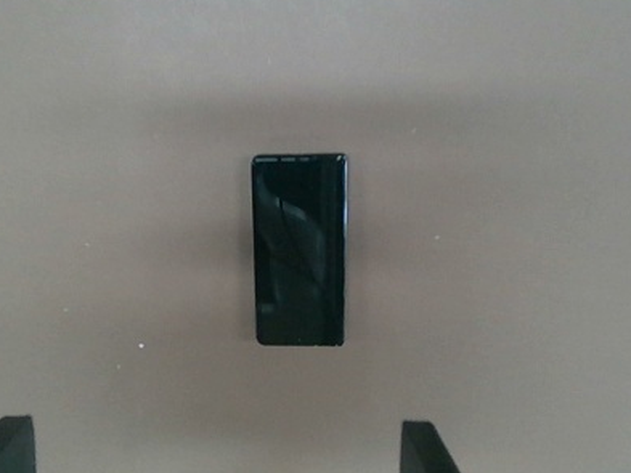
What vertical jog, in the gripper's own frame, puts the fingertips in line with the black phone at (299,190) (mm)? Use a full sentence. In the gripper's own frame, the vertical correction needed to align with the black phone at (299,190) is 39 millimeters up.
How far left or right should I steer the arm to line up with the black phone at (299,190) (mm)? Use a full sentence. The left/right displacement of the black phone at (299,190) relative to the tool tip is 39 millimeters right.
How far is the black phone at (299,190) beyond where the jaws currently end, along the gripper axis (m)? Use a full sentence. The along-axis distance from the fingertips to the black phone at (299,190) works out to 0.308 meters.
